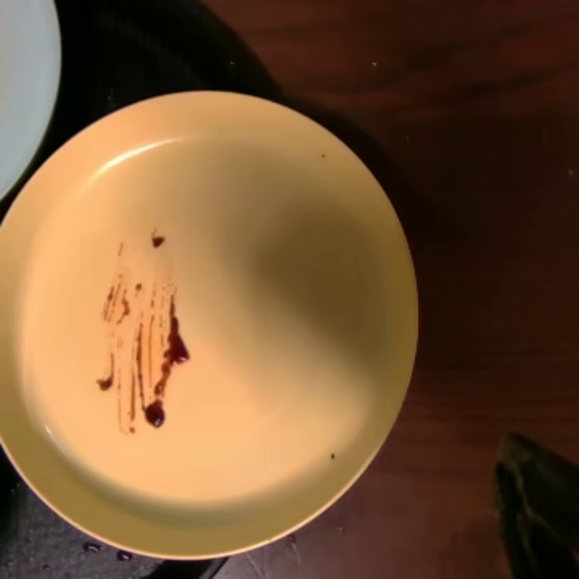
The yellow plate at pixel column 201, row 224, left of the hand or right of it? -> left
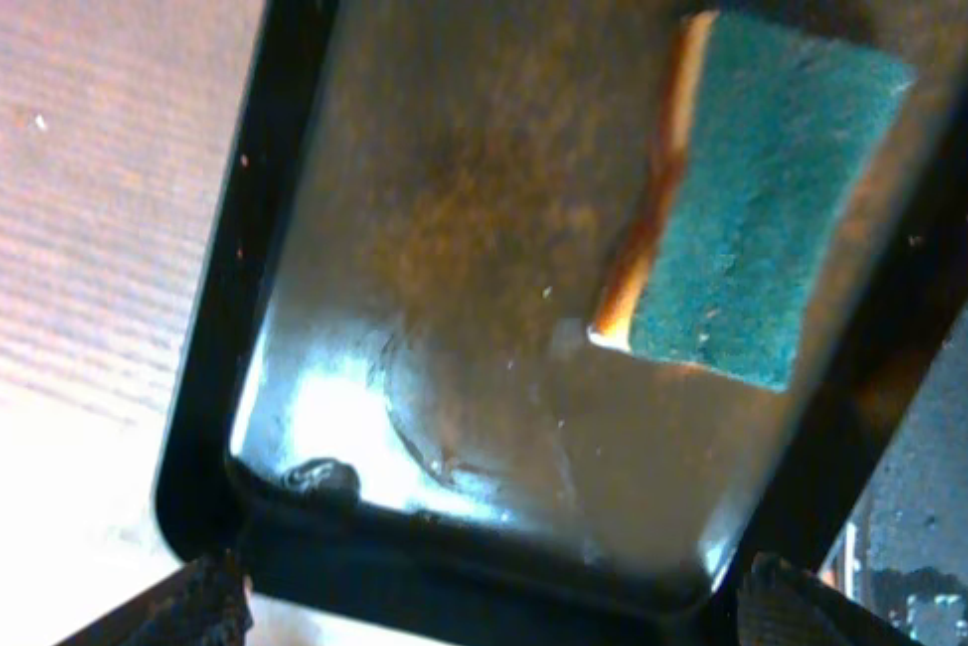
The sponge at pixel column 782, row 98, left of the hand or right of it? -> right
